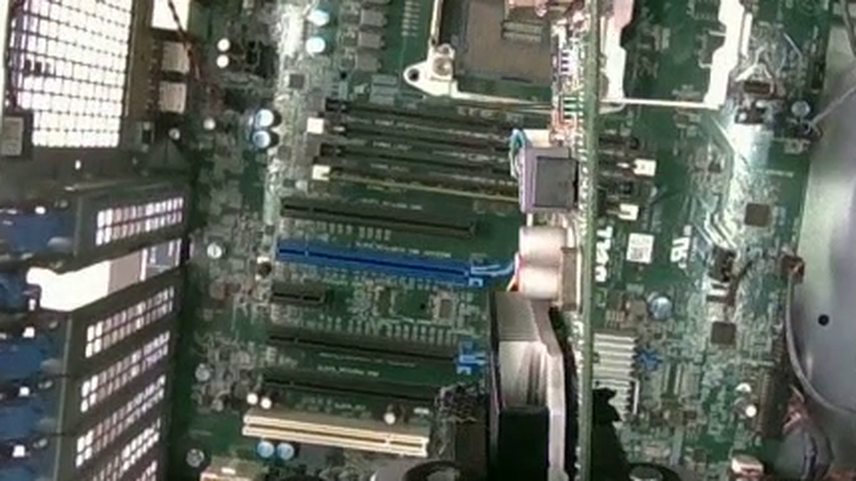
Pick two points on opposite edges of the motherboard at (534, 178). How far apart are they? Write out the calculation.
Real size: about 29.5 cm
Opposite edges: (172, 136), (798, 209)
Size in pixels = sqrt((798 - 172)^2 + (209 - 136)^2) = 630 px
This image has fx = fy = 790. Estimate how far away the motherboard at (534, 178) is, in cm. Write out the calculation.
Depth = focal length * real size / size in pixels = 790 * 29.5 / 630 = 37.0 cm
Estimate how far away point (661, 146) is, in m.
0.369
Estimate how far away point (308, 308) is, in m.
0.370
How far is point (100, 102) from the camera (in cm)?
30.7
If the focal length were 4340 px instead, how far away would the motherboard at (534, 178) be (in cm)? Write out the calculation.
Depth = focal length * real size / size in pixels = 4340 * 29.5 / 630 = 203.2 cm
